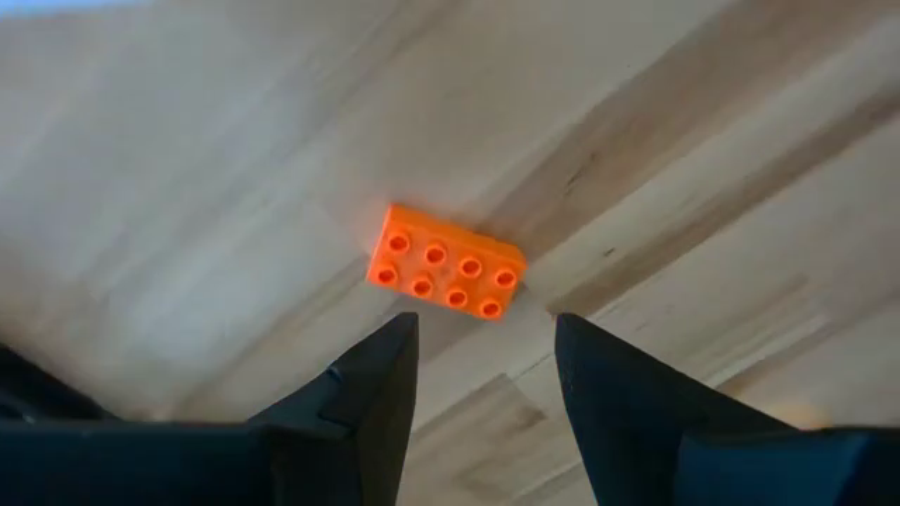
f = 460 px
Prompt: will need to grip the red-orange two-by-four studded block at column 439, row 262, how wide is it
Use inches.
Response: 1.3 in

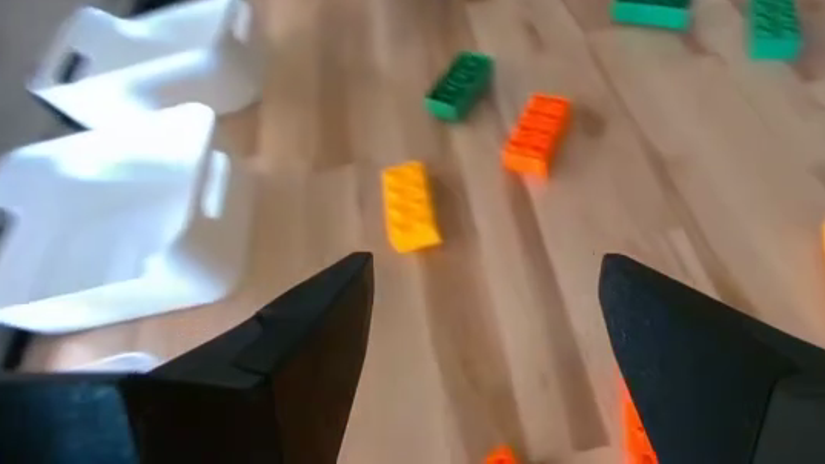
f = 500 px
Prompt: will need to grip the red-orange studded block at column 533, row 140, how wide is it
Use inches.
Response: 1.3 in

